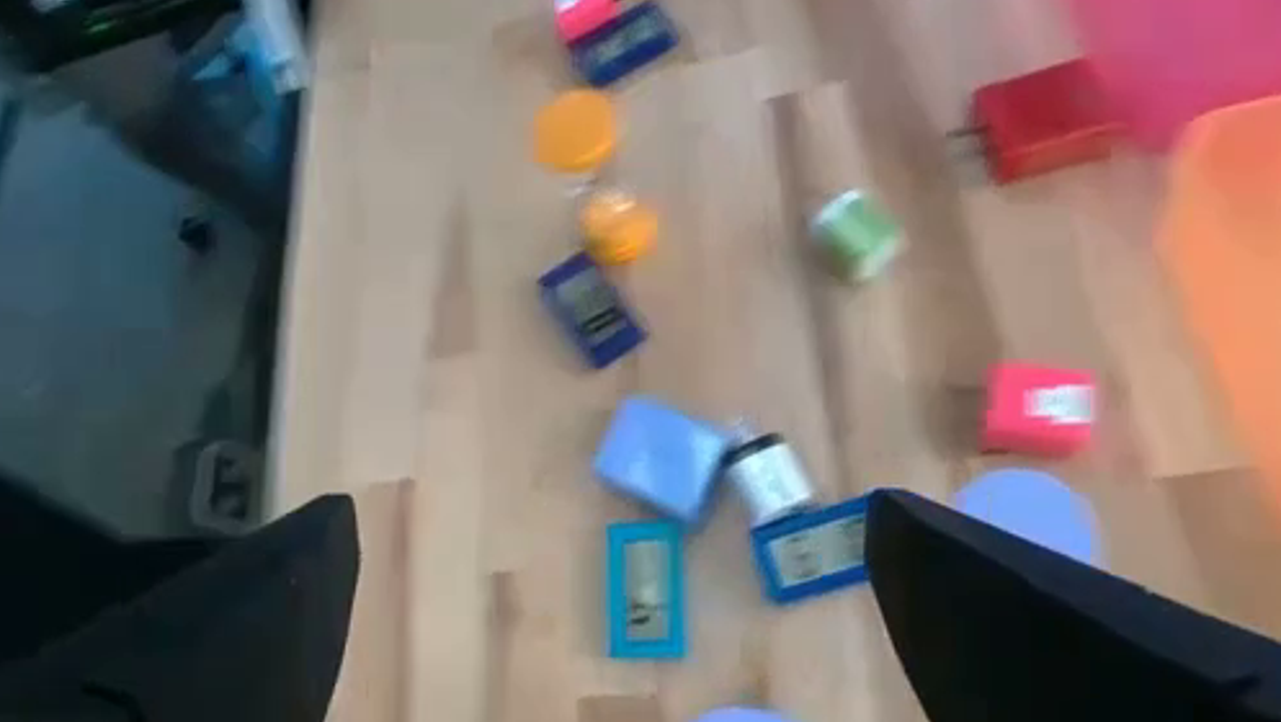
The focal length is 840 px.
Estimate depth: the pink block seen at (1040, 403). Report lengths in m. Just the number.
0.349

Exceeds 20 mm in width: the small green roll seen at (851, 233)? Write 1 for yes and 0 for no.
1

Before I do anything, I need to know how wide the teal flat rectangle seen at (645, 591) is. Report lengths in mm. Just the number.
36

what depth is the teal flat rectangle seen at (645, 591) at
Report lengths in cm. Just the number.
39.2

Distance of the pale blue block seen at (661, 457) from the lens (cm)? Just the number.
39.9

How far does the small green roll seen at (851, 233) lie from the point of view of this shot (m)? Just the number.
0.410

